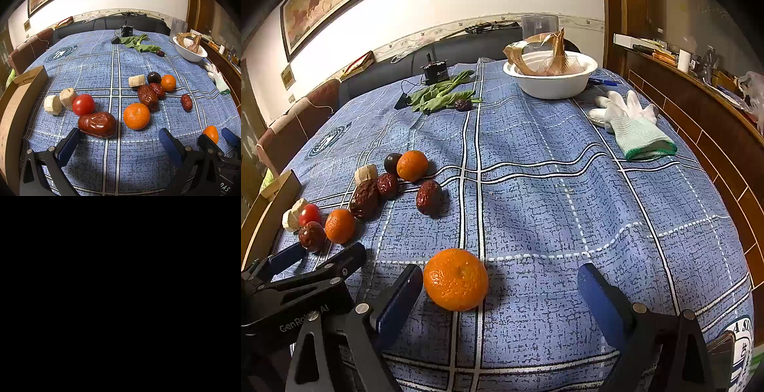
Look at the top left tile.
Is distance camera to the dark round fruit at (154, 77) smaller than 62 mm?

no

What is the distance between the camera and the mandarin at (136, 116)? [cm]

around 10.1 cm

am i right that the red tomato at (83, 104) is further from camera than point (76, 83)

no

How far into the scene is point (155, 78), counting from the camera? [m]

around 0.151 m

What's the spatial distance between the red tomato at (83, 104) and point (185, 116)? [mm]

around 155 mm

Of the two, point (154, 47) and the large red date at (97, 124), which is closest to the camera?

the large red date at (97, 124)

